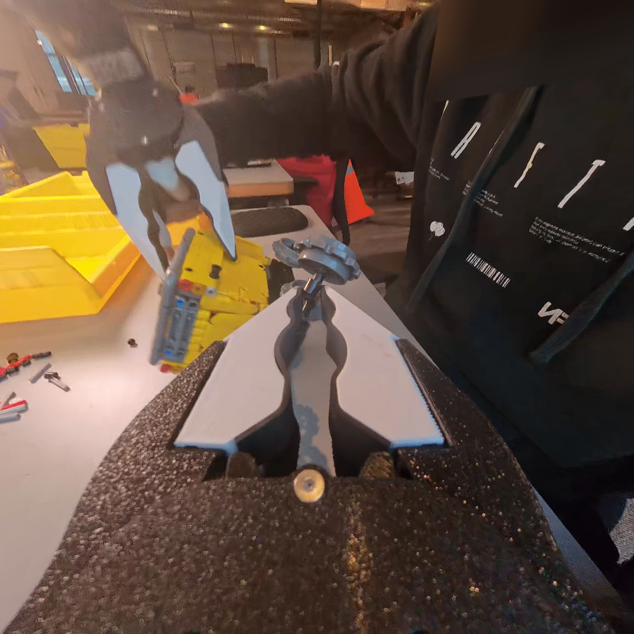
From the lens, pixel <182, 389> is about 8 cm away.
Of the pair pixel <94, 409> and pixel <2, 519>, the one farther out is pixel <94, 409>.
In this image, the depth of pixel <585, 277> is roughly 18 cm.
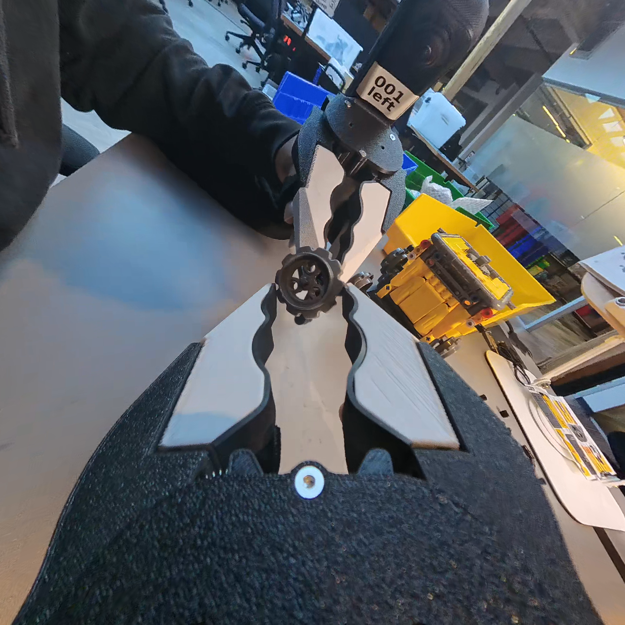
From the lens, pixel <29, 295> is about 14 cm away.
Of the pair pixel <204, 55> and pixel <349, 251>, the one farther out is pixel <204, 55>.
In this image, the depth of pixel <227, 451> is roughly 6 cm.
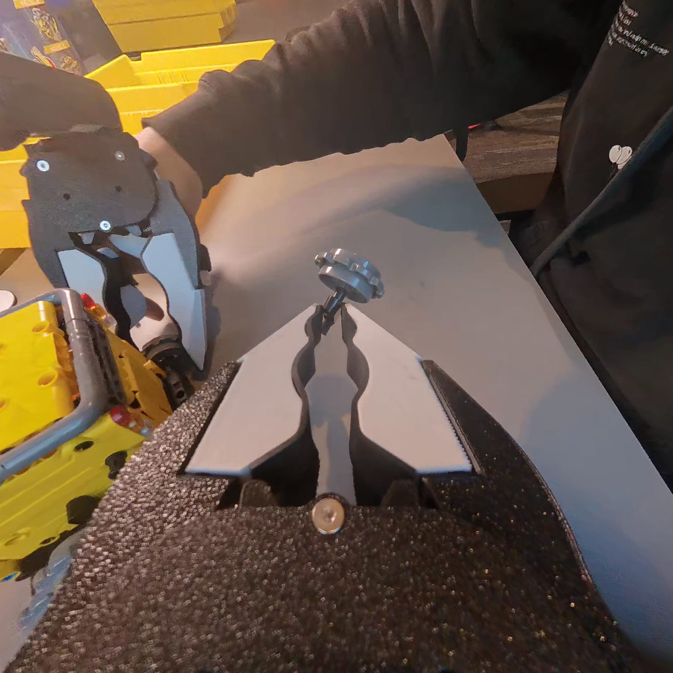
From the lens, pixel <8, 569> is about 11 cm away.
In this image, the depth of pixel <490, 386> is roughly 21 cm.
